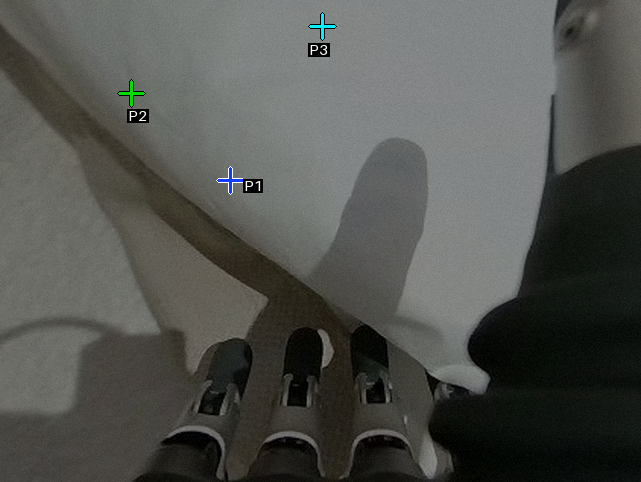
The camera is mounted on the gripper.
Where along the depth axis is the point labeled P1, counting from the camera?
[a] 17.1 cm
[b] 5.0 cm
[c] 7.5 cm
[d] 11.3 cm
[a] 17.1 cm
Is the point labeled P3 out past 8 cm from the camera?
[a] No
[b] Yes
[b] Yes
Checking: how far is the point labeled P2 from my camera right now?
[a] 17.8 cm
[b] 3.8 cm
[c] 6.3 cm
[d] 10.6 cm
[a] 17.8 cm
